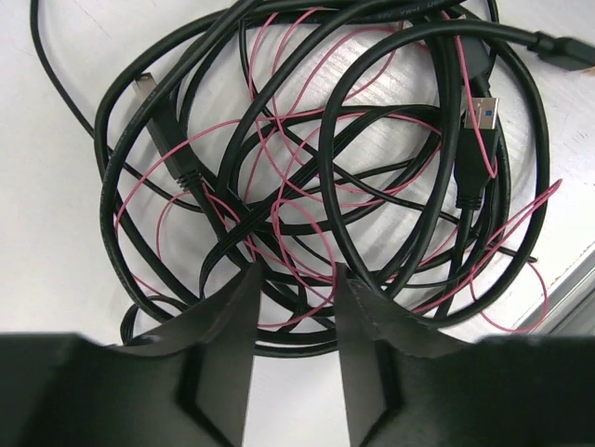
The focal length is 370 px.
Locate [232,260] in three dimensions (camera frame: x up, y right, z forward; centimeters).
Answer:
(-1.3, -2.8, 17.9)

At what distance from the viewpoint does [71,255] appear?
20.8 centimetres

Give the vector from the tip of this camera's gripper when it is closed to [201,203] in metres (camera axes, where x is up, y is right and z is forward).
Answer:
(0.031, -0.040, 0.021)

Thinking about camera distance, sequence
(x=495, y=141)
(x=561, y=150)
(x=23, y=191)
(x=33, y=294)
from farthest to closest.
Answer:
(x=33, y=294) → (x=23, y=191) → (x=561, y=150) → (x=495, y=141)

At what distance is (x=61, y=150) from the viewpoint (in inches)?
7.48

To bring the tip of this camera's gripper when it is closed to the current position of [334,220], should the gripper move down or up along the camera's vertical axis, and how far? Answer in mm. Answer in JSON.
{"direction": "up", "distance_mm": 22}

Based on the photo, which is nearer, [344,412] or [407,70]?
[407,70]

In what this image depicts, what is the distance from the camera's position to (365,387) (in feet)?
0.244

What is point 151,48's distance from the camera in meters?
0.157

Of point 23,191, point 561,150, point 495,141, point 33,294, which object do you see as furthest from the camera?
point 33,294

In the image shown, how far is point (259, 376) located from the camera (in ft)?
0.738

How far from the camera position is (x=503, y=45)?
6.25 inches

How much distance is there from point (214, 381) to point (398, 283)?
10.6cm

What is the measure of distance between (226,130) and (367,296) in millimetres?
117

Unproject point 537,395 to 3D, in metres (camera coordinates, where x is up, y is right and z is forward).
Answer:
(-0.013, 0.021, 0.029)

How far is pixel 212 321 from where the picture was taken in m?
0.087

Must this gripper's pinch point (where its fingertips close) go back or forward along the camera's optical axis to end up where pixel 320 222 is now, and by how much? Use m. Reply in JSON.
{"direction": "forward", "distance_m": 0.034}

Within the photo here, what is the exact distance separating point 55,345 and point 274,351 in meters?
0.156

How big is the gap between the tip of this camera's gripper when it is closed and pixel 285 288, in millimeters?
42

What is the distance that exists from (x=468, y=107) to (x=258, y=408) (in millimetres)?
209

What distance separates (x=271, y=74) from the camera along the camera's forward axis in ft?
0.564

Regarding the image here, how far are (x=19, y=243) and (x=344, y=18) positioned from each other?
0.210 meters

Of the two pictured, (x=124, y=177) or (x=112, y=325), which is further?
(x=112, y=325)

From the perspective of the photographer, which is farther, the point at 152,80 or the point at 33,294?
the point at 33,294

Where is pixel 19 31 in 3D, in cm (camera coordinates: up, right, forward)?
(9.8, -12.9, 17.4)

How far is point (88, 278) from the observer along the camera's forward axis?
0.212 m
